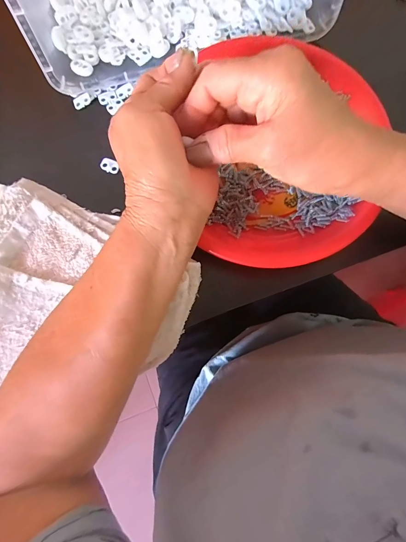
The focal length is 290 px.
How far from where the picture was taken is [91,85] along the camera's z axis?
0.297 m

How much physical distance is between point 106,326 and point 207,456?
13.6cm

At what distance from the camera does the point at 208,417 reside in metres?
0.283

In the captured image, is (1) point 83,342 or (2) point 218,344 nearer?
(1) point 83,342

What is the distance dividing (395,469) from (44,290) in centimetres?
27.8

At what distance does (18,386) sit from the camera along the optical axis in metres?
0.190

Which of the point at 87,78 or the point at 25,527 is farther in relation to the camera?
the point at 87,78

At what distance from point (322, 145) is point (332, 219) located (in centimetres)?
12.4

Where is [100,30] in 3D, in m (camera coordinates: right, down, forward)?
(-0.104, -0.244, 0.297)

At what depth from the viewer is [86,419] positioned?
191mm

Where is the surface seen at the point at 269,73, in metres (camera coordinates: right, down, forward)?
(0.035, -0.104, 0.155)

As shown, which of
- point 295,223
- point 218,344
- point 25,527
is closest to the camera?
point 25,527

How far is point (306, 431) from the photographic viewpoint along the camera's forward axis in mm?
210

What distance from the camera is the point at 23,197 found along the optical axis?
268 millimetres

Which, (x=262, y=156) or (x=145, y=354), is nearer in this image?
(x=262, y=156)

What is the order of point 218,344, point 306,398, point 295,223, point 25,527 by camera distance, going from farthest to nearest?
1. point 218,344
2. point 295,223
3. point 306,398
4. point 25,527

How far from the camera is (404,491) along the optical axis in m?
0.162

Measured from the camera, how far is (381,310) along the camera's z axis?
1090mm

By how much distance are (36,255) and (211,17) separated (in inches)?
11.37

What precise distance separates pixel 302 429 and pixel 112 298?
0.538 feet

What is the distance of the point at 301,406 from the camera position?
0.755ft

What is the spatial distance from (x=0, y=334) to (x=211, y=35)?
0.346m

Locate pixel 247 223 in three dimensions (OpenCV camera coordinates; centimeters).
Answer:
(4.2, -4.5, 27.7)
